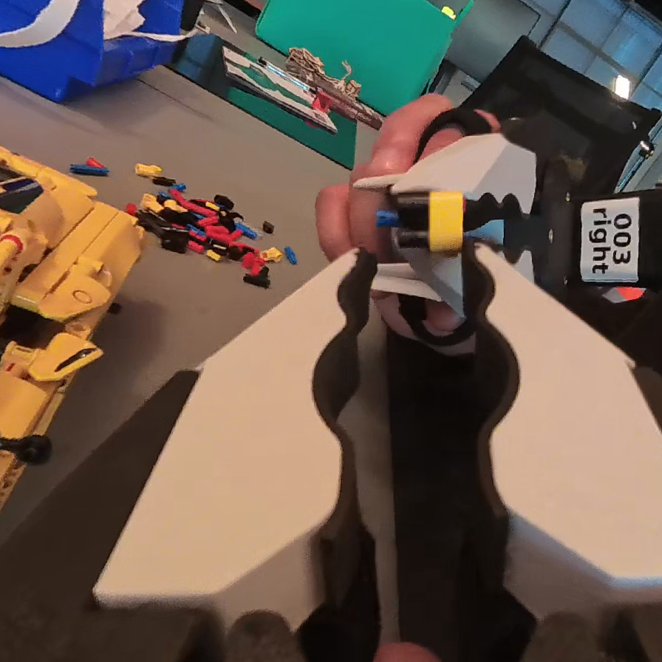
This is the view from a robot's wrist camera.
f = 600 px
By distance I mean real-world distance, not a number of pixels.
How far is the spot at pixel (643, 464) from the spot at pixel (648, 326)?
Close to 29.3 centimeters.
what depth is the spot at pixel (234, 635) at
Depth: 6.5 centimeters.
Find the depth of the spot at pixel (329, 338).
10.2 centimeters from the camera.
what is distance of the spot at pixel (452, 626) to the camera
It's about 20.8 centimeters away.
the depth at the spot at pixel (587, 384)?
Estimated at 8.6 centimeters.
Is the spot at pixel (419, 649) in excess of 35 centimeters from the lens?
No
